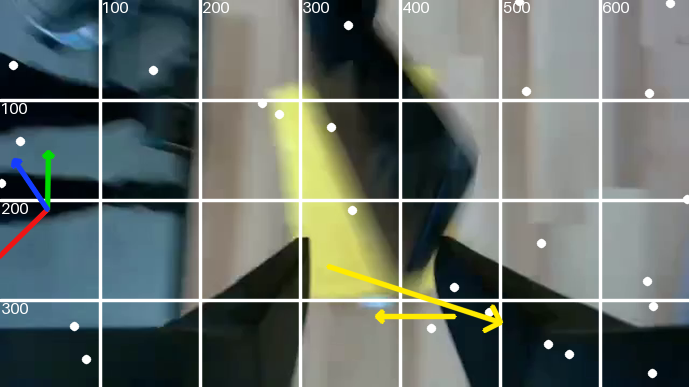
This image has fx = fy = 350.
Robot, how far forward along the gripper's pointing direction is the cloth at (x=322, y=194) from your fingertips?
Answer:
~21.5 cm
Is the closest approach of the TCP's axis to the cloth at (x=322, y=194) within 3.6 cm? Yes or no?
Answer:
no
